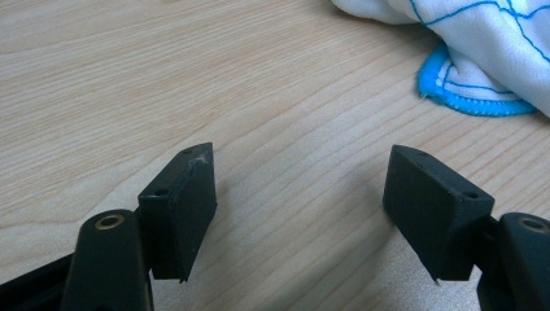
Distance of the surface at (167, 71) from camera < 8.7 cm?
no
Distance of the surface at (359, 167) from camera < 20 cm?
yes
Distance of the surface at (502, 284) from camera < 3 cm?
no
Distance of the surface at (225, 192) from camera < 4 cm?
no
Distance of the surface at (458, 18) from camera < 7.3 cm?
no
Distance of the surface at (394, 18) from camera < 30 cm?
yes
